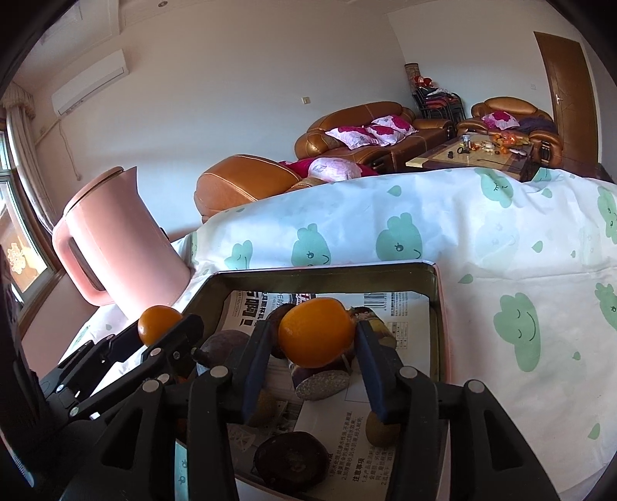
### Does a tool sliding straight from the kettle to the orange at (318,329) move toward the image's right edge?
(A) no (B) yes
B

### If paint floods the photo upward from the bottom, does the orange at (318,329) stay clear of it longer than the kettle?
(A) yes (B) no
B

### If this picture were rotated 90 degrees counterclockwise, which of the orange at (318,329) or the kettle would be further left?
(A) the kettle (B) the orange
A

### Sweeping across the picture rightward, which of the orange at (318,329) or the kettle gets touched first?
(A) the kettle (B) the orange
A

### Is the sign of range_to(the kettle) minus range_to(the orange at (318,329)) negative or positive?
(A) positive (B) negative
A

